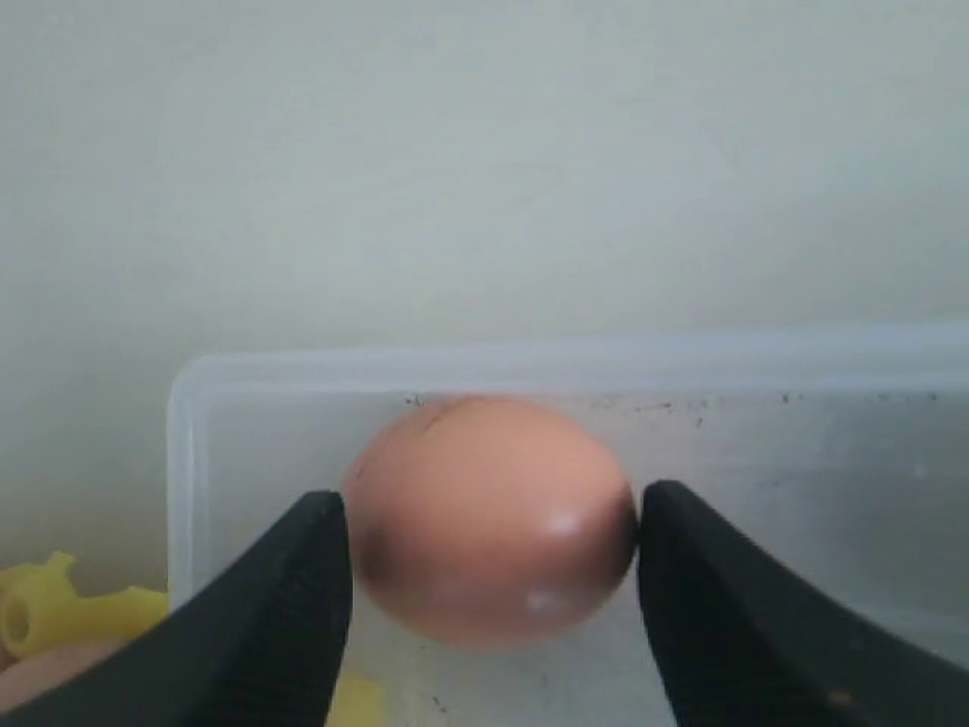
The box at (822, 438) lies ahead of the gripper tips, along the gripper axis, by 0.8 in.
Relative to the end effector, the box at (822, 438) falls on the right.
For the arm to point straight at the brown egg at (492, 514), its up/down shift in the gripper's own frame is 0.3 in up.
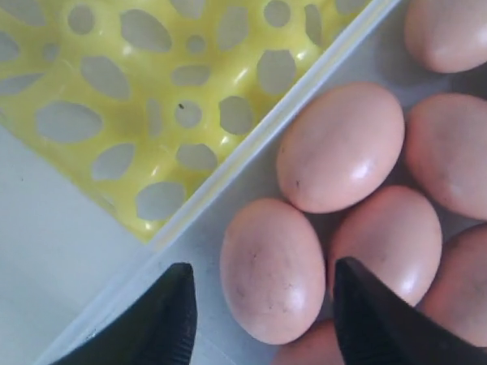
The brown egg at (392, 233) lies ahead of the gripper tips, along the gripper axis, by 1.3 in.
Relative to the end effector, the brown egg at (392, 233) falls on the right.
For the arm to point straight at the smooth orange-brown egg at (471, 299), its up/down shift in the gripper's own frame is 0.9 in down.
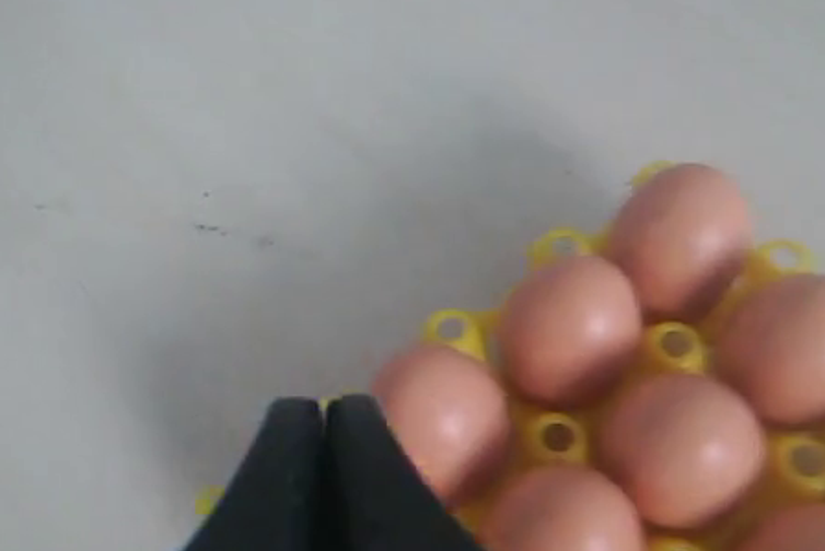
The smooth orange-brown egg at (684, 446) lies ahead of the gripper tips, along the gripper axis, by 4.1 in.
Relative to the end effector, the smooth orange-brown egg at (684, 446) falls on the right.
